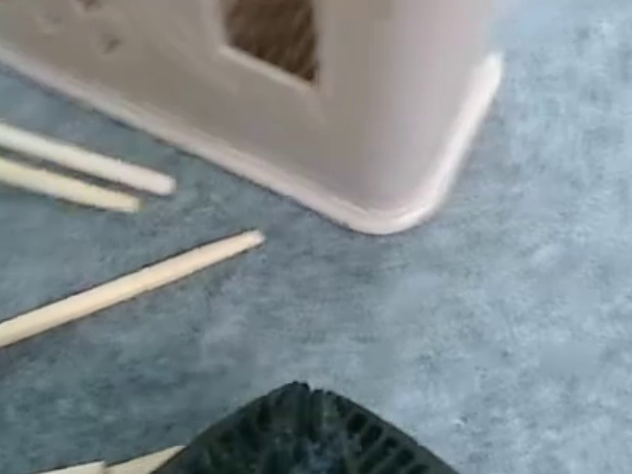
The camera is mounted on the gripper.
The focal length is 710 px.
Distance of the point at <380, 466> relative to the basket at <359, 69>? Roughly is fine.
0.07 metres
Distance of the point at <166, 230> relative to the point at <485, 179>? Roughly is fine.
0.09 metres
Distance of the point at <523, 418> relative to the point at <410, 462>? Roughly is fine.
0.07 metres
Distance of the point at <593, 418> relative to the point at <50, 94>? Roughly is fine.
0.17 metres
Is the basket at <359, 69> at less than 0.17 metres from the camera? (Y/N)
Y
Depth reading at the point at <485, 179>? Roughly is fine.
0.19 metres
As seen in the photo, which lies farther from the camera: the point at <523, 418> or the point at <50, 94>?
the point at <50, 94>
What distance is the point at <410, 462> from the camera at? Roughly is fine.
0.11 metres
